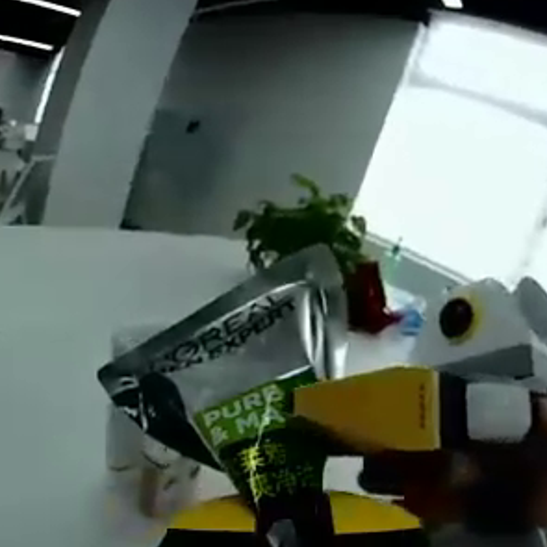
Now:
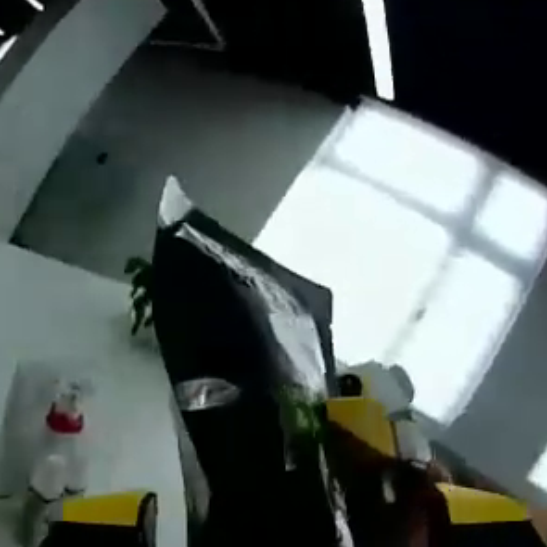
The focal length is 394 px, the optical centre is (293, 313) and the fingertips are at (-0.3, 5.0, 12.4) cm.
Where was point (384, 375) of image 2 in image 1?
[502, 296]
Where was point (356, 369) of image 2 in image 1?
[468, 292]
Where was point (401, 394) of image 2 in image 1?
[521, 317]
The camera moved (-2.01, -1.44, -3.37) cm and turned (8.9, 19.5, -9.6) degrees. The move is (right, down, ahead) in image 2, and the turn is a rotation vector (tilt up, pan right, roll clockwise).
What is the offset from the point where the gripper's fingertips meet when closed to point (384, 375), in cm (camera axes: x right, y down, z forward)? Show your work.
Match in image 1: (502, 296)
Lens distortion: too large to triangulate
Depth ≈ 27.3 cm
Right of the camera ≈ 6.5 cm
Down from the camera ≈ 4.4 cm
Offset = (right, down, depth) - fingertips = (6.5, 4.4, 27.3) - (-0.3, 5.0, 12.4) = (6.8, -0.6, 14.9) cm
If I closed now, would that point be between the fingertips? no
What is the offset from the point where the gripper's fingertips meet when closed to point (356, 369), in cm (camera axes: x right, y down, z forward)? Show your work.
Match in image 1: (468, 292)
Lens distortion: too large to triangulate
Depth ≈ 27.5 cm
Right of the camera = (x - centre x) * depth / focal length = (356 - 293) * 27.5 / 394 = 4.4 cm
Down from the camera = (y - centre y) * depth / focal length = (369 - 313) * 27.5 / 394 = 3.9 cm
Offset = (right, down, depth) - fingertips = (4.4, 3.9, 27.5) - (-0.3, 5.0, 12.4) = (4.7, -1.1, 15.1) cm
If I closed now, would that point be between the fingertips? no
